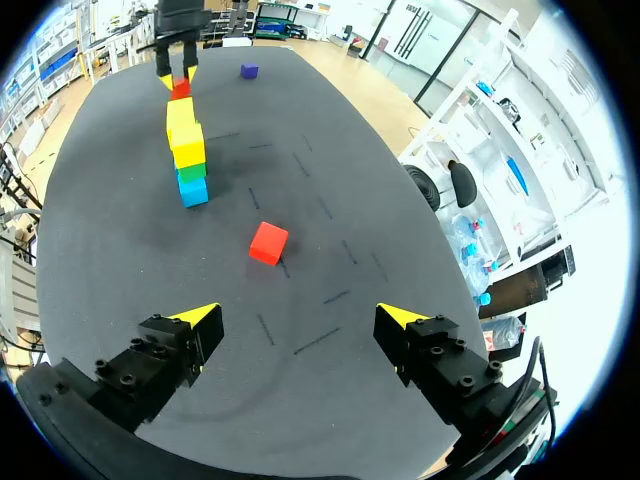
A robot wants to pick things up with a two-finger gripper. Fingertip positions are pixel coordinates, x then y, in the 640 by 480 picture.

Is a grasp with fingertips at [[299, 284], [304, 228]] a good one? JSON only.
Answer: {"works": false, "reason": "misses"}

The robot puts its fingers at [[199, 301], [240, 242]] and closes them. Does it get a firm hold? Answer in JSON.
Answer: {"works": false, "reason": "misses"}

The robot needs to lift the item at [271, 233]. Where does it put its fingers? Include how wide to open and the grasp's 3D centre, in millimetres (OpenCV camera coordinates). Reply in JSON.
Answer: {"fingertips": [[245, 238], [289, 256]], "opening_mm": 52, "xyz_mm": [-42, 15, 223]}

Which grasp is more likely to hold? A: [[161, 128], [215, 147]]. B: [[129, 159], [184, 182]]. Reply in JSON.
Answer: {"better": "A", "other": "slips"}

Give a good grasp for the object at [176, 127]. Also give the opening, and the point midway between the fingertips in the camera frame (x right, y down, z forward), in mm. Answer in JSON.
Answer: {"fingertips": [[161, 148], [206, 135]], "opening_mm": 53, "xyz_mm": [-134, -100, 188]}

